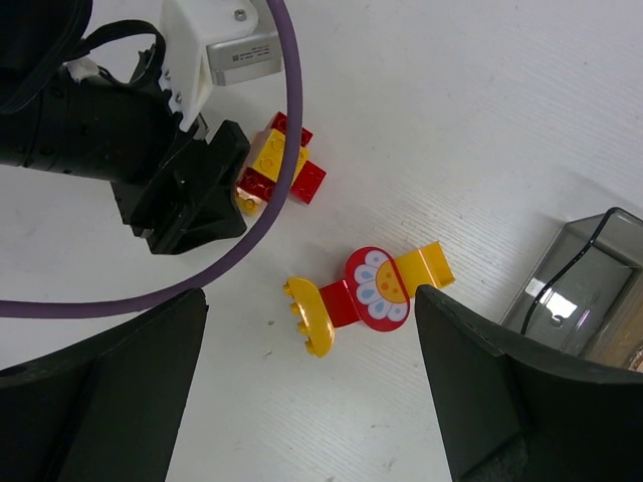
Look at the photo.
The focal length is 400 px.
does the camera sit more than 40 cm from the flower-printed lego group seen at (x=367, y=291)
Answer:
No.
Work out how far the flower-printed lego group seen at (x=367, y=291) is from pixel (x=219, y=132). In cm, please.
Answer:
About 14.6 cm apart.
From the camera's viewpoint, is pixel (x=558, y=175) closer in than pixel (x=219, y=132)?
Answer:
No.
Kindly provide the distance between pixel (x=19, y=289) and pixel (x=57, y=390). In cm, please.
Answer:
About 39.1 cm.
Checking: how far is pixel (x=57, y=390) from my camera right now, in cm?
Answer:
It's about 6.8 cm away.
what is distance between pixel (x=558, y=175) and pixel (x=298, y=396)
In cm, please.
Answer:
29.0 cm
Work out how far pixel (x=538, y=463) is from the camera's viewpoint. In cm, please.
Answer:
It's roughly 6.7 cm from the lens.
